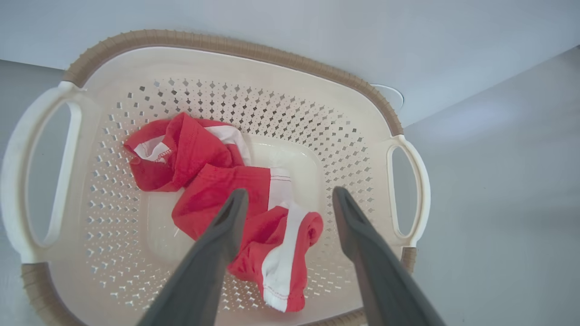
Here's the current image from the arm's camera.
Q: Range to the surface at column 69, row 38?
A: 18.6 centimeters.
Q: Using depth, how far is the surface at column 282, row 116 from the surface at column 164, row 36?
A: 14.1 centimeters.
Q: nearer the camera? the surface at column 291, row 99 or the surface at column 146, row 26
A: The surface at column 146, row 26.
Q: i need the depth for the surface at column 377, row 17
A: 17.1 centimeters.
